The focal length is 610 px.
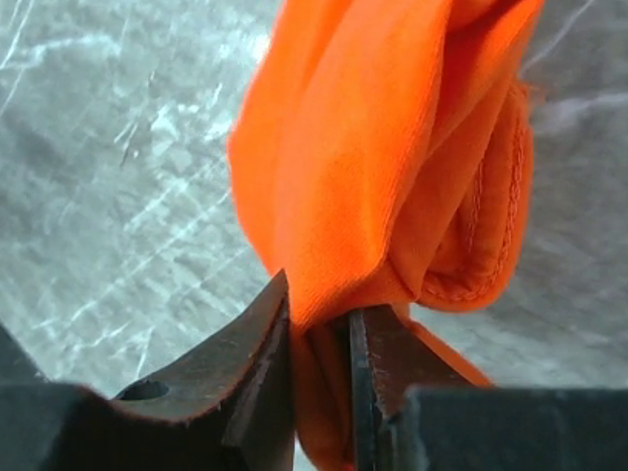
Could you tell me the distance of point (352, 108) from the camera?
0.397ft

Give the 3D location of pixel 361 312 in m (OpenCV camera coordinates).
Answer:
(0.009, 0.014, 0.111)

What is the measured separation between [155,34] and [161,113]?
0.163 feet

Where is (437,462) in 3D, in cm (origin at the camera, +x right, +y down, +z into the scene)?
(0.6, 1.2, 3.2)

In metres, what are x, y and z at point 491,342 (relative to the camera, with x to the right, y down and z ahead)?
(0.089, 0.053, 0.304)

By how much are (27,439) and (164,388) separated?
45mm

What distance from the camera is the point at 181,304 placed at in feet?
1.41

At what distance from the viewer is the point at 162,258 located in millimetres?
429

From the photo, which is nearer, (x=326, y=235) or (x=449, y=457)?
(x=449, y=457)

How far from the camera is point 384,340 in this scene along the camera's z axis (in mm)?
96

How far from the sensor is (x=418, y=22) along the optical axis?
114 mm

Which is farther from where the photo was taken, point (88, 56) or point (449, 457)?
point (88, 56)

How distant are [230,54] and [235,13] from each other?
0.94 inches

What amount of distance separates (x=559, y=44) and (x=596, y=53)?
0.053ft

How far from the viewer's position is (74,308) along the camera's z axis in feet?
1.66

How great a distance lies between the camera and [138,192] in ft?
1.41

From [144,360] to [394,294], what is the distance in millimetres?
376

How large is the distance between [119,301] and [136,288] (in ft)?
0.08

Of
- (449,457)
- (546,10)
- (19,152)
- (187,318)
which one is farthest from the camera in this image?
(19,152)

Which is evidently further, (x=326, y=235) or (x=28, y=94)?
(x=28, y=94)

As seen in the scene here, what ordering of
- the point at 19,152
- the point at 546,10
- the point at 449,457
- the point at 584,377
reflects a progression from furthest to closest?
the point at 19,152 > the point at 584,377 > the point at 546,10 > the point at 449,457

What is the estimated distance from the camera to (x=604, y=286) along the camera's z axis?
26.6cm

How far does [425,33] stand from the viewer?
4.45 inches
